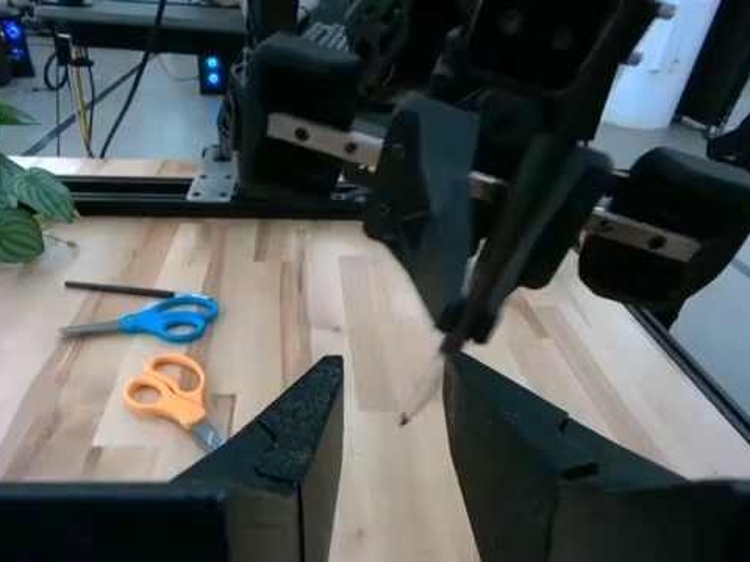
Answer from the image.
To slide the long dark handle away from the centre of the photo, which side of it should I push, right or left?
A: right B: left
A: right

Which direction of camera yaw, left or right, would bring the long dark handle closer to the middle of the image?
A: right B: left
B: left

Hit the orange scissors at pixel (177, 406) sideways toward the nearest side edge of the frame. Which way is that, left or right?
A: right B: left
B: left

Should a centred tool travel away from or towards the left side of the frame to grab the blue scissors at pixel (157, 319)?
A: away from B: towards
B: towards

